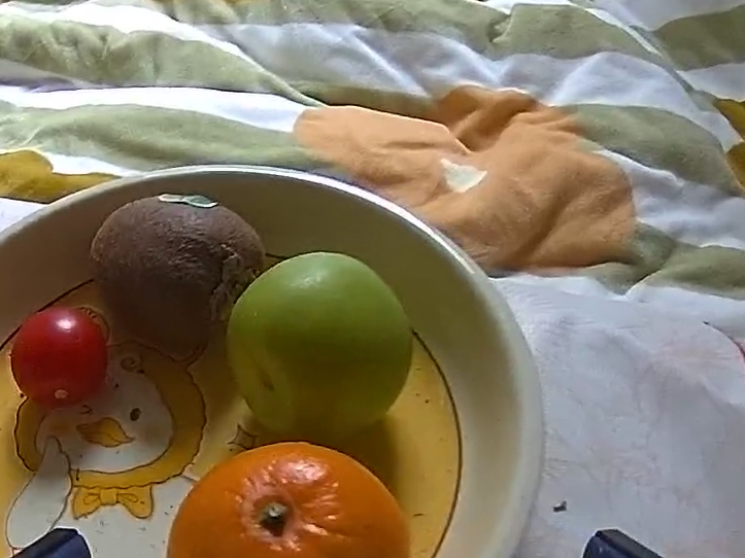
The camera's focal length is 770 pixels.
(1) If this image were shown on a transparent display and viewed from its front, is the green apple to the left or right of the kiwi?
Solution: Right
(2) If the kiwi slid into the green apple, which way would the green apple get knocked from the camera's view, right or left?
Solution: Right
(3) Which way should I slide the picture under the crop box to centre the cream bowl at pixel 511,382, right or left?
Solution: Left
